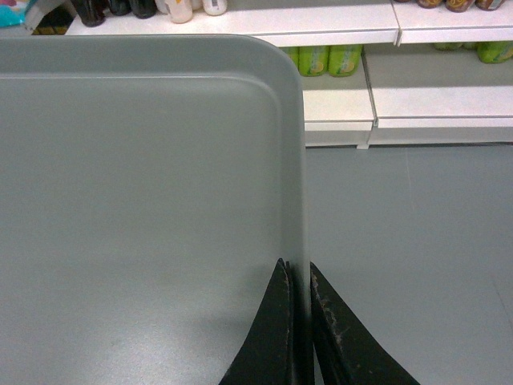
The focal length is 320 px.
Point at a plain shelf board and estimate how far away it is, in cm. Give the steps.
Position in the image: (289, 23)
Edge pixels: (73, 23), (396, 23)
Apparent span = 396 - 73 = 323 px
True span ~ 89.0 cm
Distance from the camera = focal length * true span / apparent span = 320 * 89.0 / 323 = 88.2 cm
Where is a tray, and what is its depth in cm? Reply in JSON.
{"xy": [152, 194], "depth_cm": 11.9}
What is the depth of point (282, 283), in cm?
8.5
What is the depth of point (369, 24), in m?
0.822
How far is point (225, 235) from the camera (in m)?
0.110
